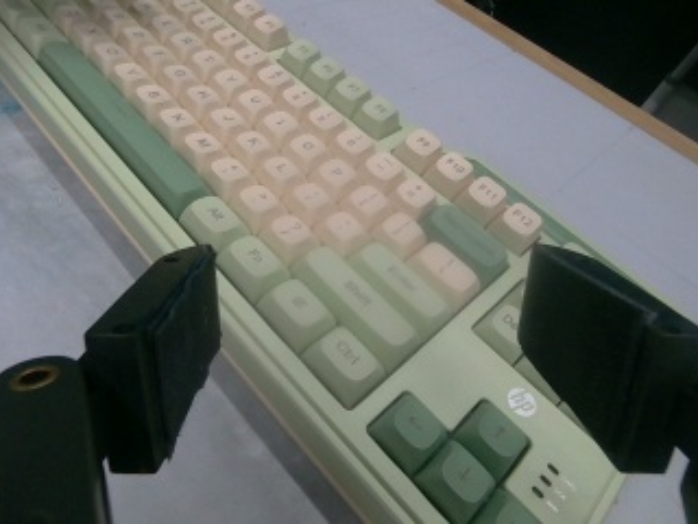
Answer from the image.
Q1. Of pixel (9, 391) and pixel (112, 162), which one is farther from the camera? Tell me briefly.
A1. Between pixel (112, 162) and pixel (9, 391), the greater distance from the camera belongs to pixel (112, 162).

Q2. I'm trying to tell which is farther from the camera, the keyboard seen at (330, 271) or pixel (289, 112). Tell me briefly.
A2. Comparing the keyboard seen at (330, 271) with pixel (289, 112), the object at greater depth is pixel (289, 112).

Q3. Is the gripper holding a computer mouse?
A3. No, it isn't.

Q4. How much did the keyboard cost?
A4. Can't tell from the photo.

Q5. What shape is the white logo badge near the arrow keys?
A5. Round.

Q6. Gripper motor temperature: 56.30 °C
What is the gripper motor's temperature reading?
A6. 56.30 °C

